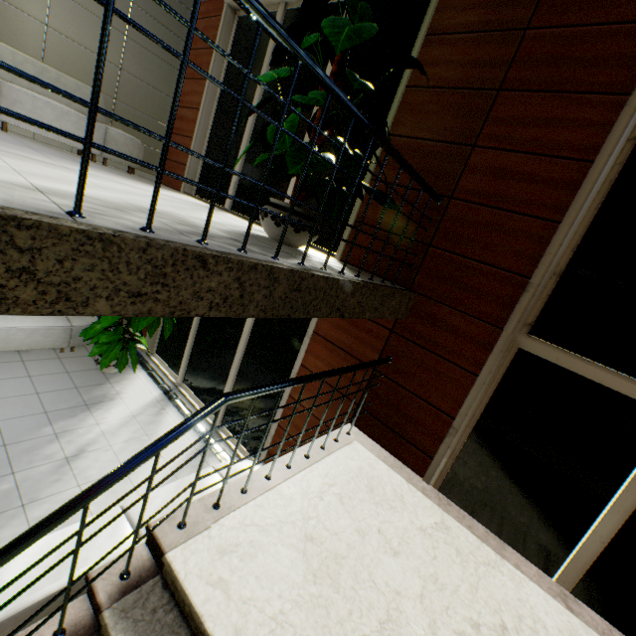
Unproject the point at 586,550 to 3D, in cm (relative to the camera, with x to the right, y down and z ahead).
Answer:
(225, 194, 266)

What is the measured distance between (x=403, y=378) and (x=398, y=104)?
9.95ft

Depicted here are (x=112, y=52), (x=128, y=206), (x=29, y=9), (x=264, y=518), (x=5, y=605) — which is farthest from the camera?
(x=112, y=52)

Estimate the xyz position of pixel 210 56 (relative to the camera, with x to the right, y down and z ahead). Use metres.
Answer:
(-1.92, -4.65, 5.65)

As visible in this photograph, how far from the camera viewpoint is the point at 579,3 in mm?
2615

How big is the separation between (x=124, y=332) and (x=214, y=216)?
3486 mm

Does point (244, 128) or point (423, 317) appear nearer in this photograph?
point (423, 317)

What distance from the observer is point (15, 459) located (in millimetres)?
3832

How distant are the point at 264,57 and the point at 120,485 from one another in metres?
6.56

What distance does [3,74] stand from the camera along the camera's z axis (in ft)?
14.5

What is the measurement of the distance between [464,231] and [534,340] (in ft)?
3.97

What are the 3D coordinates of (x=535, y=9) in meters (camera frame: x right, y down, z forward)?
(1.91, -2.71, 2.80)

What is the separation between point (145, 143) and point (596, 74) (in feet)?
22.6

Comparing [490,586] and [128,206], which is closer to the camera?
[128,206]

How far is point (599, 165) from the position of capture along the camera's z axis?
2.52 metres

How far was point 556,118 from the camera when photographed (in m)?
2.71

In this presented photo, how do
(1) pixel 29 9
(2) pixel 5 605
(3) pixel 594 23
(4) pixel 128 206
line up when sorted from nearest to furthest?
(2) pixel 5 605, (4) pixel 128 206, (3) pixel 594 23, (1) pixel 29 9

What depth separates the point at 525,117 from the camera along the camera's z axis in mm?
2836

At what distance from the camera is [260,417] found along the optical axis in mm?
5078

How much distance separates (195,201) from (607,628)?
6.47 metres

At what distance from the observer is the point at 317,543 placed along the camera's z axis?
7.36 ft

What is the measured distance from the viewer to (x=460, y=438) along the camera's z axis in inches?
129
